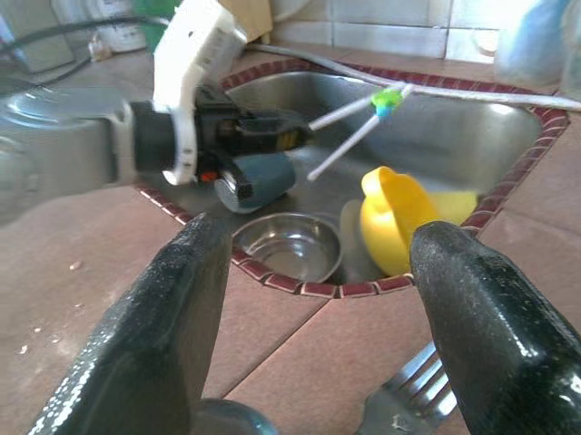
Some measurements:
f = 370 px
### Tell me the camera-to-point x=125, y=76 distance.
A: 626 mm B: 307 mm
A

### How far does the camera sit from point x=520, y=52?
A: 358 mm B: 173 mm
A

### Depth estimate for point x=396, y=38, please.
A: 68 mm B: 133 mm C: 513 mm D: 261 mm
C

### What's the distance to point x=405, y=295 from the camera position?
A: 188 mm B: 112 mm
A

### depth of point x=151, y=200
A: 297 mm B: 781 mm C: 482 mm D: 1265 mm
A

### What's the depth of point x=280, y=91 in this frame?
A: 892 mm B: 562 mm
B

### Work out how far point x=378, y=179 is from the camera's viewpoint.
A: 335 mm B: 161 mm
A

